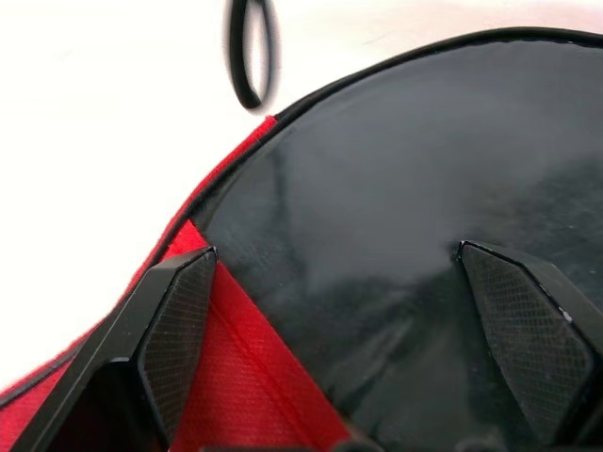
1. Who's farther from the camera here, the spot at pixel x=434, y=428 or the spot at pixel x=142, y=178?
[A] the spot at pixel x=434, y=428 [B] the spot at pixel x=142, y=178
B
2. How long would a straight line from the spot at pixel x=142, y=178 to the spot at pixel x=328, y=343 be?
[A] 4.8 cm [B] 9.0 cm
B
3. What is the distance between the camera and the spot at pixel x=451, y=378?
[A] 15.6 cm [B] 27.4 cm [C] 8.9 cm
C
